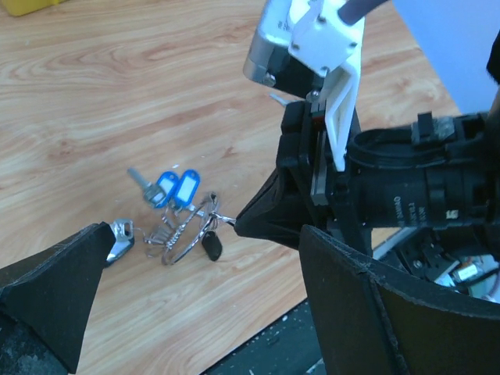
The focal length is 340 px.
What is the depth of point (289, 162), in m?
0.173
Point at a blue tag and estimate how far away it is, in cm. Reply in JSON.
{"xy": [190, 180], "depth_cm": 39.0}
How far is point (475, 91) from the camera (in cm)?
66.5
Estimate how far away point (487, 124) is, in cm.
14.4
